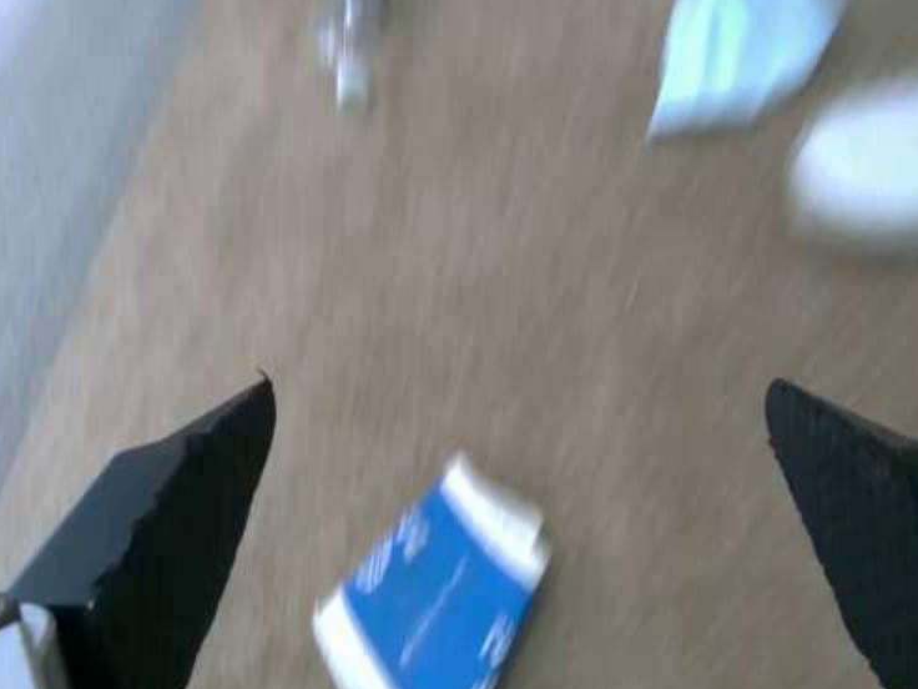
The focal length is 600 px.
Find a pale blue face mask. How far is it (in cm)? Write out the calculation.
Pixel: (753, 23)
Edges: (666, 34), (818, 61)
Apparent span = sqrt((818 - 666)^2 + (61 - 34)^2) = 154 px
True span ≈ 9.8 cm
Depth = focal length * true span / apparent span = 600 * 9.8 / 154 = 38.2 cm
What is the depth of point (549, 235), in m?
0.434
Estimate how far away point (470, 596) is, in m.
0.346
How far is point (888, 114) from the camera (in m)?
0.331
